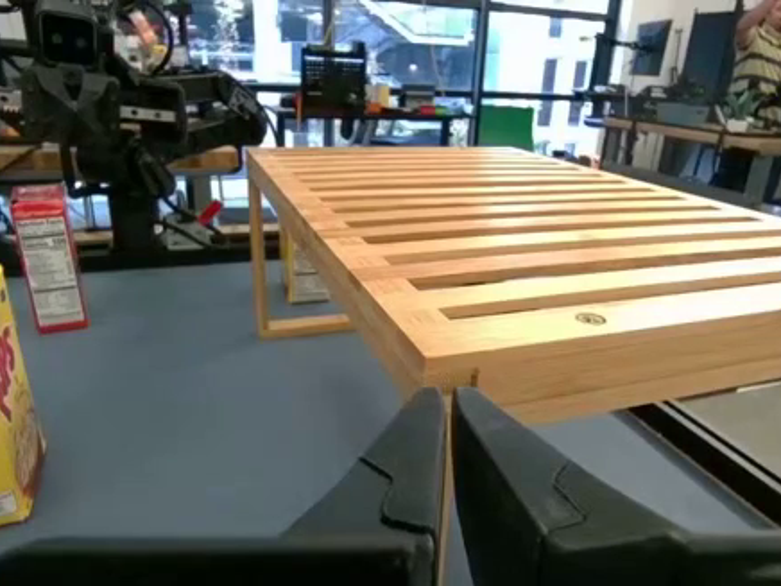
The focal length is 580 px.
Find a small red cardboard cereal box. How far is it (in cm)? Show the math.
Location: (45, 242)
Edge pixels: (35, 187), (64, 331)
Size in pixels = √((64 - 35)² + (331 - 187)²) = 147 px
Actual size ≈ 13.4 cm
Distance = focal length × actual size / size in pixels = 580 × 13.4 / 147 = 52.9 cm
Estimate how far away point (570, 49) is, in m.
3.838
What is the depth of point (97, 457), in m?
0.361
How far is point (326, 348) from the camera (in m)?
0.533
